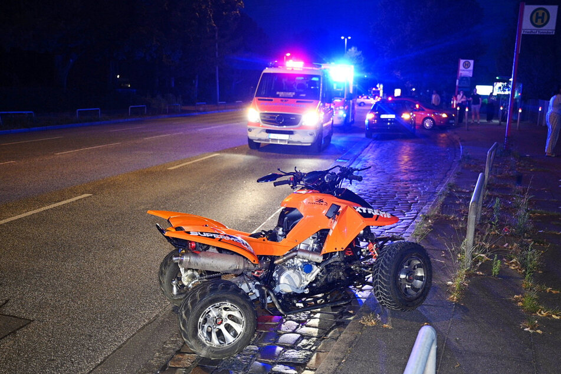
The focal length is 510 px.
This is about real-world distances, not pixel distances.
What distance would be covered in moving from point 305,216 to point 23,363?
8.21ft

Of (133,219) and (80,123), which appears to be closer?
(133,219)

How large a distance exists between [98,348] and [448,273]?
362cm

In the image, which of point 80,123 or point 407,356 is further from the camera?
point 80,123

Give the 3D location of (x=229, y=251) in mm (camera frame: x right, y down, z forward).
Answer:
(-423, 528, 4227)

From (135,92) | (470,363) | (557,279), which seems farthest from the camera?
(135,92)

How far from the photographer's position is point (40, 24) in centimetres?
3125

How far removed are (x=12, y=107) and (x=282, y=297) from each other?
35.6 m

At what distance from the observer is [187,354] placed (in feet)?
13.6

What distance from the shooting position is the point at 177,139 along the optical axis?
20.0m

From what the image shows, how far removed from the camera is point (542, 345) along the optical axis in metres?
3.96

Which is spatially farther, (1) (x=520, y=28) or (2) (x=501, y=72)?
(2) (x=501, y=72)

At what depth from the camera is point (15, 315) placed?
15.5 ft

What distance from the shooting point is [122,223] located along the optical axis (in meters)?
7.84

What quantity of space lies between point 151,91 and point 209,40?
896 cm

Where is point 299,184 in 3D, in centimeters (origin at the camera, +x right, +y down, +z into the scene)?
(17, -2, 475)

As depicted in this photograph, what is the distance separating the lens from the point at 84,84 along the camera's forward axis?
44969mm

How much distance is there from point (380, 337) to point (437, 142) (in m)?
17.7

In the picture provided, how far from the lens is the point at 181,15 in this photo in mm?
40375

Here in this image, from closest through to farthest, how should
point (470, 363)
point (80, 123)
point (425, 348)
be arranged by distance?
point (425, 348) < point (470, 363) < point (80, 123)

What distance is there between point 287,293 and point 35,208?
240 inches

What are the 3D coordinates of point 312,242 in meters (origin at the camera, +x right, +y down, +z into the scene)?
(0.29, 0.48, 4.51)

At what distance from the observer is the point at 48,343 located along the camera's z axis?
4.24 m
